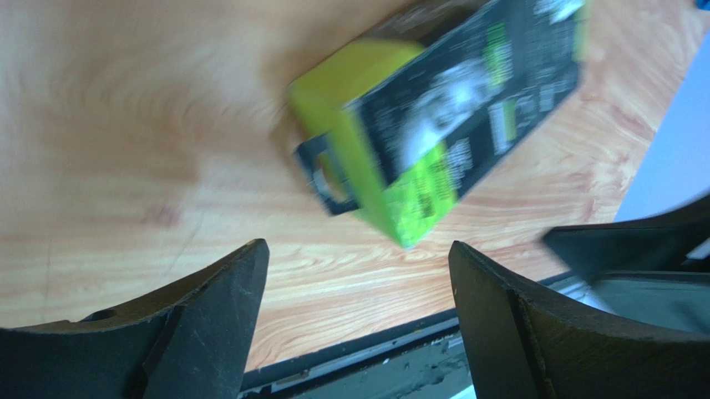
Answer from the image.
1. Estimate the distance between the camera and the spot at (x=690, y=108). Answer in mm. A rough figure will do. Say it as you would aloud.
six hundred seven millimetres
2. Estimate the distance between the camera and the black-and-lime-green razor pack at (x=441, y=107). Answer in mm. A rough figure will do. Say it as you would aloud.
one hundred seventy-eight millimetres
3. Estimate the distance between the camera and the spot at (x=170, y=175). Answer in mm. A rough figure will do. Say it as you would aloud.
one hundred sixty-two millimetres
